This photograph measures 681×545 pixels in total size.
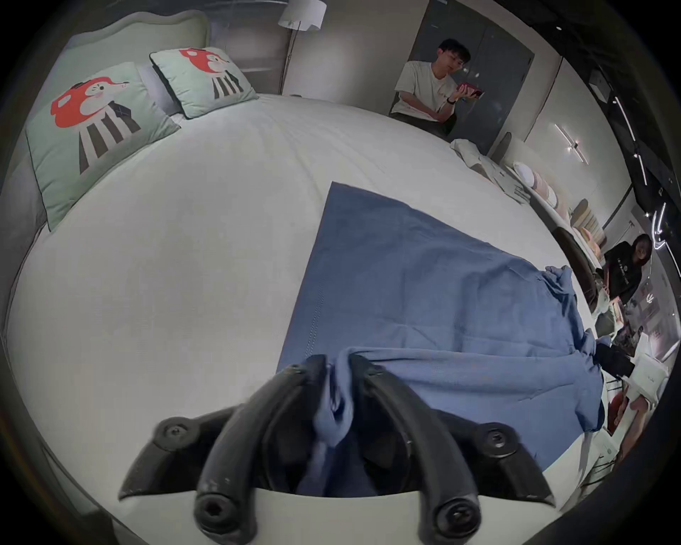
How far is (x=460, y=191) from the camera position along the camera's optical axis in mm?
377

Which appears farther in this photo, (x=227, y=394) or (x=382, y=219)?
(x=382, y=219)

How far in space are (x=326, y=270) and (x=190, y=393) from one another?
5.59 inches

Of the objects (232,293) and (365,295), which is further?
(365,295)

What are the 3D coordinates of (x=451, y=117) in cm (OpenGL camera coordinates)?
(84.8, 119.0, -109.1)

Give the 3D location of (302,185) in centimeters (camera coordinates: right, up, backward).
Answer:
(-5.0, 11.1, -24.0)

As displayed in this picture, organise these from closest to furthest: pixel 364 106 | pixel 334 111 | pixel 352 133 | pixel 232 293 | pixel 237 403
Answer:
pixel 237 403 → pixel 232 293 → pixel 352 133 → pixel 334 111 → pixel 364 106

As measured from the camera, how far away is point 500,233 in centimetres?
31.6

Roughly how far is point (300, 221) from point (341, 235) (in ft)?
0.146

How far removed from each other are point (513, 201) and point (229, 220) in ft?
2.820

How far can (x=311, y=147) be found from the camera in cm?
32.7

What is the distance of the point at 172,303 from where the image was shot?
122 millimetres

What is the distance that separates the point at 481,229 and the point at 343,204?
0.834 ft

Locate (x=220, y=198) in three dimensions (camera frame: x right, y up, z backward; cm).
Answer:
(-14.1, 8.7, -19.9)

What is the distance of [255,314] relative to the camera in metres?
0.136

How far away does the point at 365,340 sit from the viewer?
5.55 inches

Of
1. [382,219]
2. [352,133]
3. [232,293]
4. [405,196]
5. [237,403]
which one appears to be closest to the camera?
[237,403]

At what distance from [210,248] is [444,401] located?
0.236 meters

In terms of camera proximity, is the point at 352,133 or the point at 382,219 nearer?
the point at 382,219

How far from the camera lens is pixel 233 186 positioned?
21.5cm

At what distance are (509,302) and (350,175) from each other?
0.289m

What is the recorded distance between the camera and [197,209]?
0.182 meters

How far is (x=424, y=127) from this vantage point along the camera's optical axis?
1.019 metres
